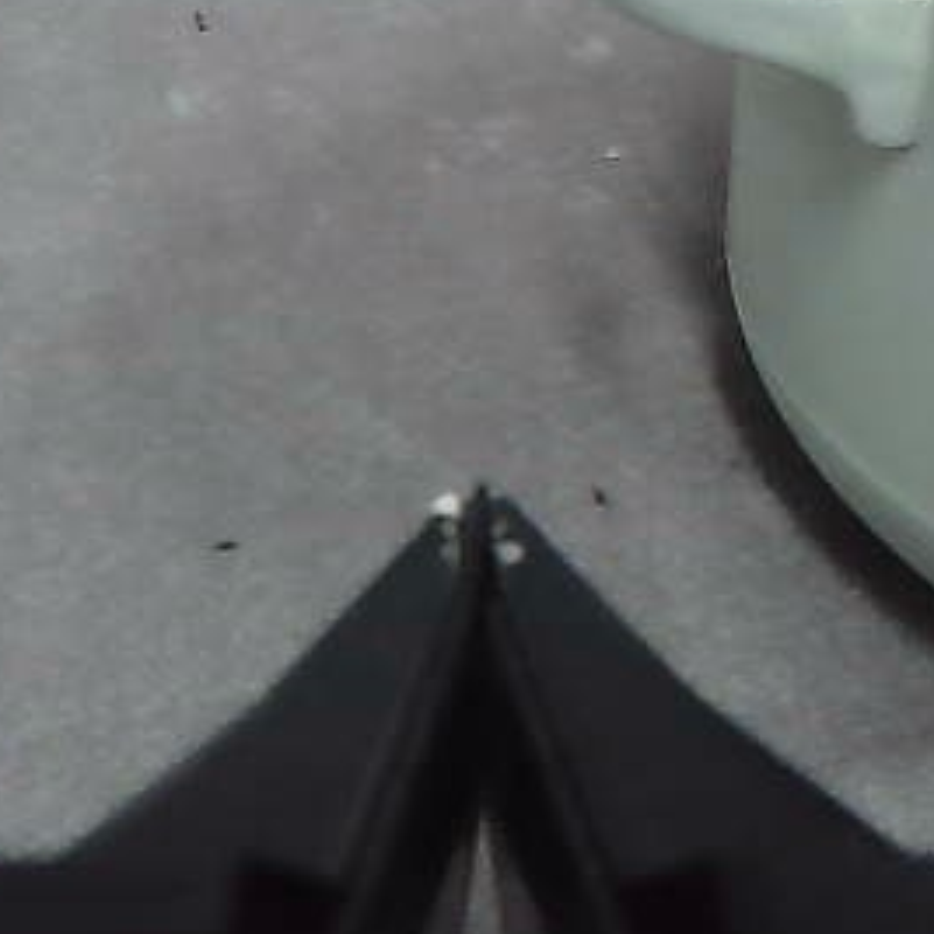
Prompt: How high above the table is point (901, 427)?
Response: 4.5 cm

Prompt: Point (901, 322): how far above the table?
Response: 6.4 cm

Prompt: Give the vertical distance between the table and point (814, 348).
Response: 4.4 cm

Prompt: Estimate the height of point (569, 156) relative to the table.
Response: 0.0 cm

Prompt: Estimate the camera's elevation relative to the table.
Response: 21.3 cm

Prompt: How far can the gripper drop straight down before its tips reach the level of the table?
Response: 11.8 cm

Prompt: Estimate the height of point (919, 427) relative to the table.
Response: 4.7 cm

